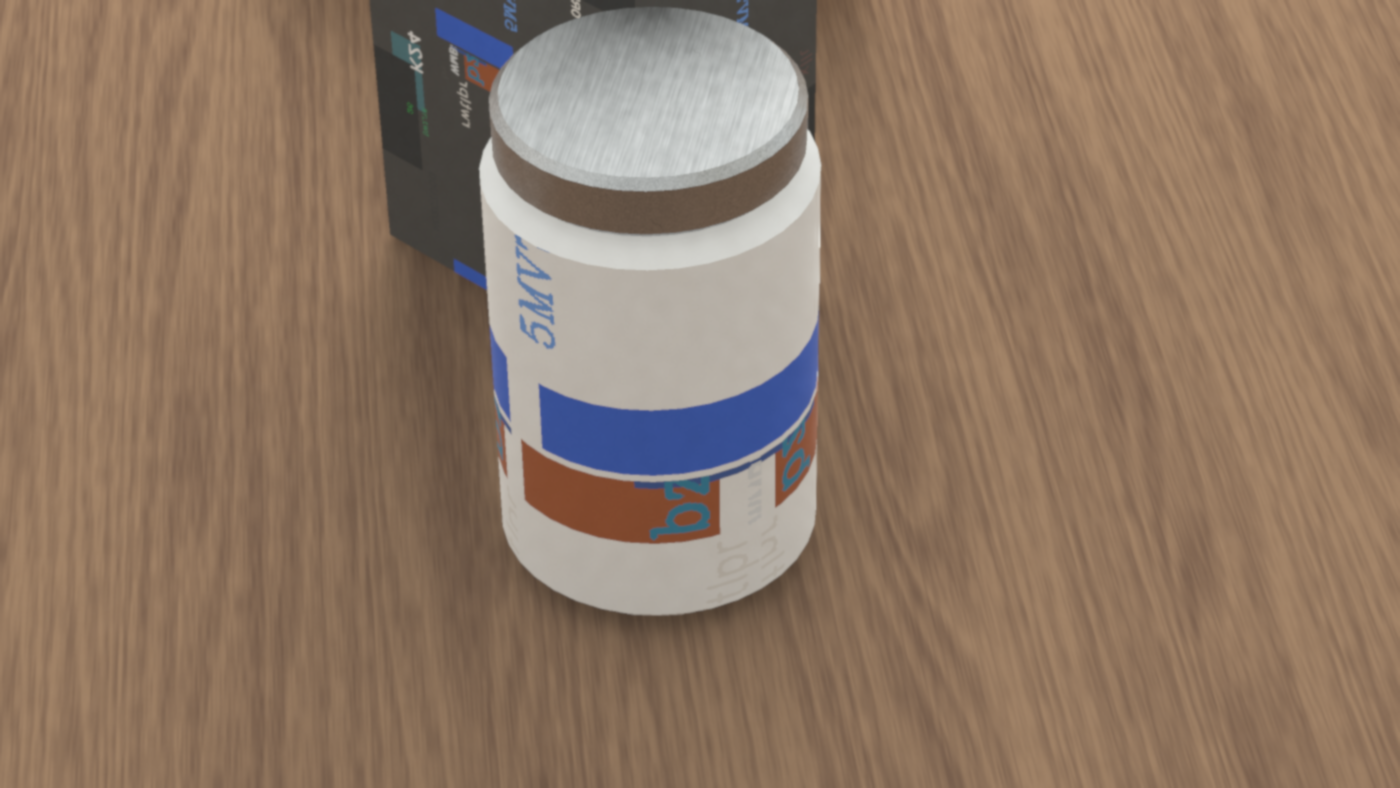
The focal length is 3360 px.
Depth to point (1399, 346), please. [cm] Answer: The distance between the lens and point (1399, 346) is 83.6 centimeters.
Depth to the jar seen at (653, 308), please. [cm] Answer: The distance between the lens and the jar seen at (653, 308) is 70.0 centimeters.
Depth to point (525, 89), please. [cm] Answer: The distance between the lens and point (525, 89) is 70.9 centimeters.
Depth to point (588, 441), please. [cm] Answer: The distance between the lens and point (588, 441) is 72.7 centimeters.
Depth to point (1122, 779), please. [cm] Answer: The distance between the lens and point (1122, 779) is 72.3 centimeters.
